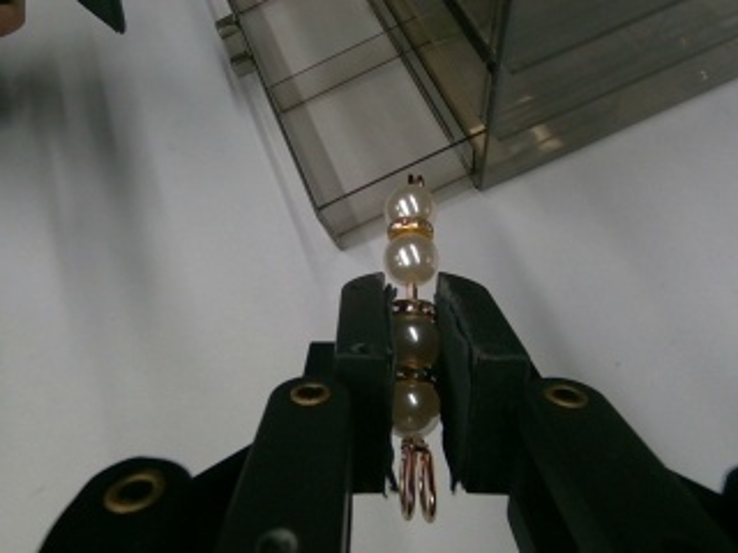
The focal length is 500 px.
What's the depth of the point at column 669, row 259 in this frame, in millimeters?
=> 192
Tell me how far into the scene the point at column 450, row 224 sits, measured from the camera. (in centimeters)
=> 21.1
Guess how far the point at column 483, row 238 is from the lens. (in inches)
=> 8.1
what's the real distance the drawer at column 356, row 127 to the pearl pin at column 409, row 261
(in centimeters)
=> 16.0
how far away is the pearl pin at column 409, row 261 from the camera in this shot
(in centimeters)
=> 8.9
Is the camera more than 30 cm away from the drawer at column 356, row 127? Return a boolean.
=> false
